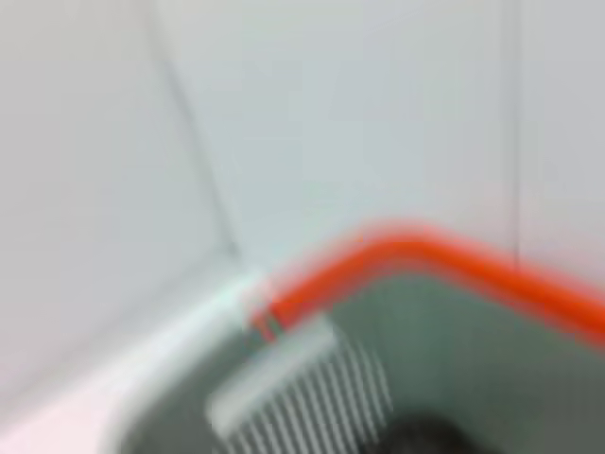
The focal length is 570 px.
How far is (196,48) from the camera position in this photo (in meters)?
0.546

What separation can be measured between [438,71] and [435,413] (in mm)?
266

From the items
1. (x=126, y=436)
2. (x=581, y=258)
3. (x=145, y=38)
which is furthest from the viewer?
(x=145, y=38)

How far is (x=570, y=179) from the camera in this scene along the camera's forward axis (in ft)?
1.121

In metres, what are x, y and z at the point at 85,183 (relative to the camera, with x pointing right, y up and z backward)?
(-0.233, 0.047, -0.604)

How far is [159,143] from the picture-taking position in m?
0.636

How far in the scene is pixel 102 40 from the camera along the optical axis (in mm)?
556

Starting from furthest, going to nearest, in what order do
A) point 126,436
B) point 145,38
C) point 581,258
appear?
point 145,38, point 581,258, point 126,436

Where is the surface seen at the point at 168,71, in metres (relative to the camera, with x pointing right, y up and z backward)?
(-0.145, 0.164, -0.599)

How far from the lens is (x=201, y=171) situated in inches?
26.58

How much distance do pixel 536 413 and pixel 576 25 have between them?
0.823ft

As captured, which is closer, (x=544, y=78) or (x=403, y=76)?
(x=544, y=78)

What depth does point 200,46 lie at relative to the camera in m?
0.540

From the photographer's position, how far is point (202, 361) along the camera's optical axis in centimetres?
35.3

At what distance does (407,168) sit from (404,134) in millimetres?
28

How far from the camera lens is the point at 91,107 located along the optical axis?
0.576 metres

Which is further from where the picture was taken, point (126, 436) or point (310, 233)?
point (310, 233)

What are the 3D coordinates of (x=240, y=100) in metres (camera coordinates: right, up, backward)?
(-0.064, 0.121, -0.544)

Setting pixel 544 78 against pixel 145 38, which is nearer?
pixel 544 78

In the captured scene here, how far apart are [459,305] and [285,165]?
23.0 cm

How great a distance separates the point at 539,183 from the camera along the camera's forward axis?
360 millimetres

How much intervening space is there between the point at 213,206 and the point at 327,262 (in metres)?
0.341

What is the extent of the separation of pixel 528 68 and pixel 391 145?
128 millimetres
